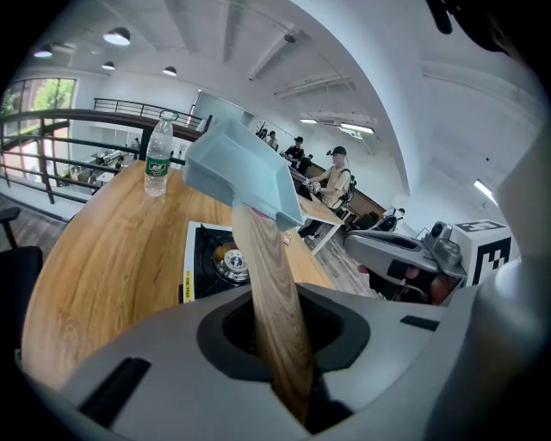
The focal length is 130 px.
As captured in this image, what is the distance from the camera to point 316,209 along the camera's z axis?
1.479 meters

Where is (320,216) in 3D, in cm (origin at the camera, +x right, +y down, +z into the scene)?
(48.7, -2.8, 136.3)

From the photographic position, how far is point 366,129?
264.3 cm

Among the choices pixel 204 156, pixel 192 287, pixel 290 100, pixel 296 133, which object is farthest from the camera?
pixel 296 133

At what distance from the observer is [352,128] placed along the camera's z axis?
300.8cm

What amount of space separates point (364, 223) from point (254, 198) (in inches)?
165.98

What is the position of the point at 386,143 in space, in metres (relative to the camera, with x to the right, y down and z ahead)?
(3.236, -2.226, 2.807)

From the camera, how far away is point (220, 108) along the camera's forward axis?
402.6 cm

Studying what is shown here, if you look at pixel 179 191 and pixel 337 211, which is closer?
pixel 179 191

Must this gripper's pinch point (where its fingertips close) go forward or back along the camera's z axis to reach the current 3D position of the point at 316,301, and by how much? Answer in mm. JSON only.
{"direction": "back", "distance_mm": 39}

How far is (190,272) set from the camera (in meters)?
0.227

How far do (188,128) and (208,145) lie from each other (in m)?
0.806

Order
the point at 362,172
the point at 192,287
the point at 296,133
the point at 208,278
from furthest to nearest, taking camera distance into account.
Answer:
the point at 296,133
the point at 362,172
the point at 208,278
the point at 192,287

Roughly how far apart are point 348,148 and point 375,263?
5382 mm

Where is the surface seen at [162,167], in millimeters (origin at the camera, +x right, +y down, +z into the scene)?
(-414, -189, 368)

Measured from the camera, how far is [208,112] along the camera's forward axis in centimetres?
392.8

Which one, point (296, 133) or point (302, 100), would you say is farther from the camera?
point (296, 133)

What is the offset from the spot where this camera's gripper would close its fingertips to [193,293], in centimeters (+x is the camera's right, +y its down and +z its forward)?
(-16.1, 8.5, 9.0)

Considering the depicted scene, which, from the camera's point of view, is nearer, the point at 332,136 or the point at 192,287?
the point at 192,287

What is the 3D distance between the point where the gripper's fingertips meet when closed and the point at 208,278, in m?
0.207

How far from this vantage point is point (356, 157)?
384.5 centimetres

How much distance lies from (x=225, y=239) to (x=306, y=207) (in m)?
1.107

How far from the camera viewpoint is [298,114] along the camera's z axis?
15.852 ft

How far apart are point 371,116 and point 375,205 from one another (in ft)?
8.275

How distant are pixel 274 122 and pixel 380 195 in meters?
5.008

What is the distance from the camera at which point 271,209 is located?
0.476ft

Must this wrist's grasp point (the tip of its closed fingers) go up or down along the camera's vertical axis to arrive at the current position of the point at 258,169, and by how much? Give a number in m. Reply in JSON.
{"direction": "up", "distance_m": 0.148}
